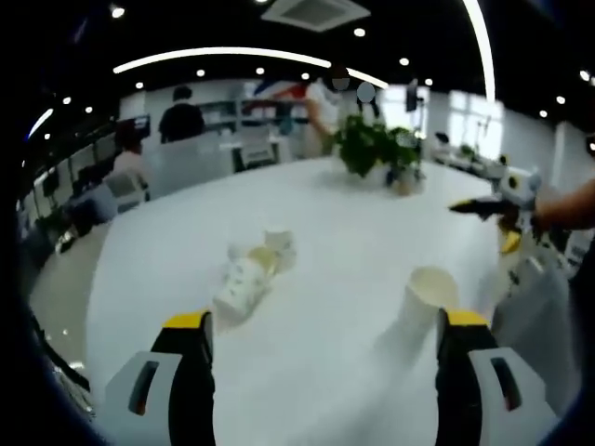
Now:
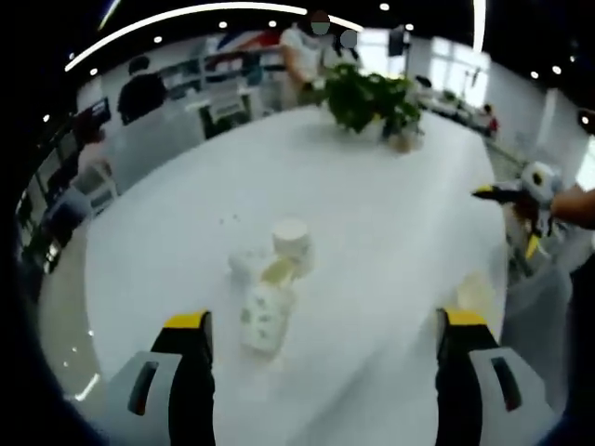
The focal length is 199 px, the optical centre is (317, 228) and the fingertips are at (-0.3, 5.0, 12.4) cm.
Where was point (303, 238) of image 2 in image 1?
[286, 233]
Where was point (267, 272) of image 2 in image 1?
[252, 252]
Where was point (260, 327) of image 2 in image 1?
[233, 288]
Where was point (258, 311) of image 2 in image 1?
[236, 276]
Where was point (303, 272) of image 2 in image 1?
[283, 268]
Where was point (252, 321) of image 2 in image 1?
[229, 283]
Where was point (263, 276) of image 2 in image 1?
[249, 254]
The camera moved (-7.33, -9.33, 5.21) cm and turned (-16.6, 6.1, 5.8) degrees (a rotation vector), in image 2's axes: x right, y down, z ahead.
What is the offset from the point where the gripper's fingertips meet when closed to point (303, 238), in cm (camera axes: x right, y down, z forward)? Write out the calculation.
Match in image 1: (286, 233)
Lens distortion: small
Without the rotation = (286, 233) rotated by (16.6, -6.1, -5.8) degrees = (260, 178)
Disparity in y = 178 - 238 = -60 px
Pixels from centre = 178 - 228 = -50 px
Depth = (focal length · move down - pixels from centre · move ahead) / disparity = (199 · (-9.33) - (-50) · 5.21) / (-60) = (-1856.67 - (-260.5)) / (-60) = -1596.17 / (-60) = 26.6 cm
Right of the camera = (x - centre x) · depth / focal length = (303 - 317) · 26.6 / 199 = -1.9 cm
Down from the camera = (y - centre y) · depth / focal length = (238 - 228) · 26.6 / 199 = 1.3 cm
Offset = (right, down, depth) - fingertips = (-1.9, 1.3, 26.6) - (-0.3, 5.0, 12.4) = (-1.6, -3.7, 14.2) cm
Between the fingers? no
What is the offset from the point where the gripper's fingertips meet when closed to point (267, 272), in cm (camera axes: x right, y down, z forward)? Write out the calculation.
Match in image 1: (252, 252)
Lens distortion: small
Without the rotation = (252, 252) rotated by (16.6, -6.1, -5.8) degrees = (227, 202)
Disparity in y = 202 - 272 = -70 px
Pixels from centre = 202 - 228 = -26 px
Depth = (focal length · move down - pixels from centre · move ahead) / disparity = (199 · (-9.33) - (-26) · 5.21) / (-70) = (-1856.67 - (-135.46)) / (-70) = -1721.21 / (-70) = 24.6 cm
Right of the camera ≈ -6.4 cm
Down from the camera ≈ 5.7 cm
Offset = (right, down, depth) - fingertips = (-6.4, 5.7, 24.6) - (-0.3, 5.0, 12.4) = (-6.1, 0.7, 12.2) cm
Between the fingers? no
